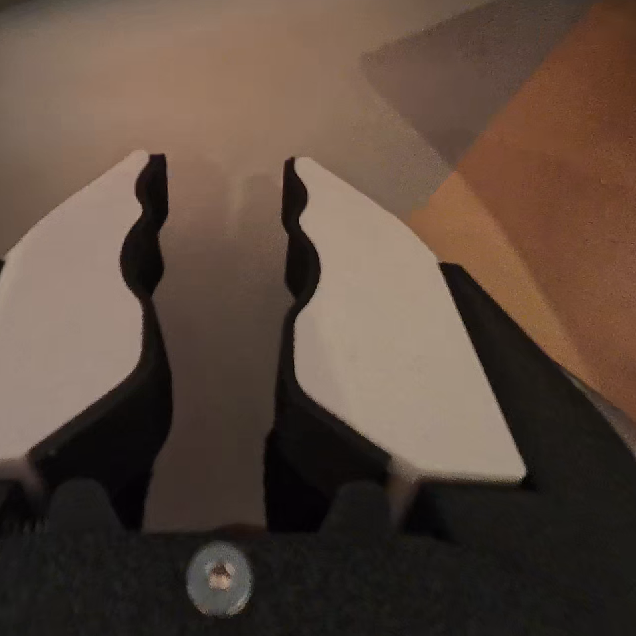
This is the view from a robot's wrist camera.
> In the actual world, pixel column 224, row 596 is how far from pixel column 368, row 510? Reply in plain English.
Straight-line distance, pixel column 224, row 596 to pixel column 368, row 510: 1.7 cm.
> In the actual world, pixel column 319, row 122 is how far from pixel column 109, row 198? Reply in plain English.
Straight-line distance, pixel column 319, row 122 to pixel column 109, row 198: 11.3 cm.
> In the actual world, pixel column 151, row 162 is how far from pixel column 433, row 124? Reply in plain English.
Straight-line distance, pixel column 151, row 162 to pixel column 433, row 124: 11.3 cm.
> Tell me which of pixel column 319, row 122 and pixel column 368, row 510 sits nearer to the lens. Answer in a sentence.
Between pixel column 319, row 122 and pixel column 368, row 510, the one closer to the camera is pixel column 368, row 510.
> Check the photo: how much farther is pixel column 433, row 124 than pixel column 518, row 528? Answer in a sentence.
Behind pixel column 518, row 528, at a greater camera distance, sits pixel column 433, row 124, by 11.9 cm.
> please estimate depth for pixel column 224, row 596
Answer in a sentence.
Pixel column 224, row 596 lies at roughly 5.8 cm from the camera.
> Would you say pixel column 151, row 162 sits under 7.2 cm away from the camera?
No
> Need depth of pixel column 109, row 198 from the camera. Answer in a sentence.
In this image, the depth of pixel column 109, row 198 is roughly 9.9 cm.
